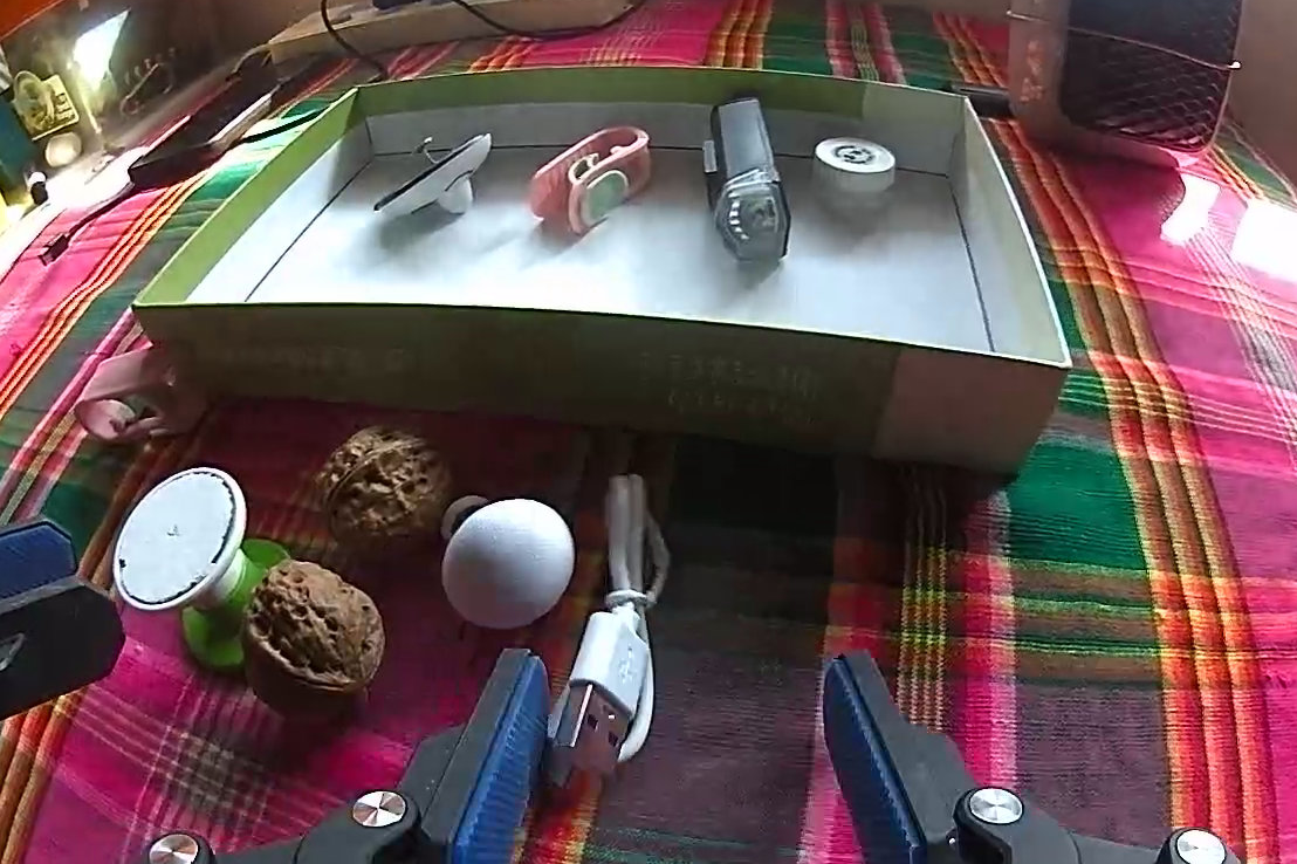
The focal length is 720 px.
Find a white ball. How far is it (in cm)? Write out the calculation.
Position in the image: (510, 550)
Endpoints: (443, 564), (574, 564)
Apparent size = 574 - 443 = 131 px
True size ≈ 2.4 cm
Depth = focal length · true size / apparent size = 720 · 2.4 / 131 = 13.2 cm
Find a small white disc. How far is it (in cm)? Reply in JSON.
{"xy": [186, 529], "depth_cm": 11.7}
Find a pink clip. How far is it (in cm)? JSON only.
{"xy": [596, 175], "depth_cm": 21.4}
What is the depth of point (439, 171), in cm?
21.0
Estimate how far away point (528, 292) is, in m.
0.202
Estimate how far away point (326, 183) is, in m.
0.240
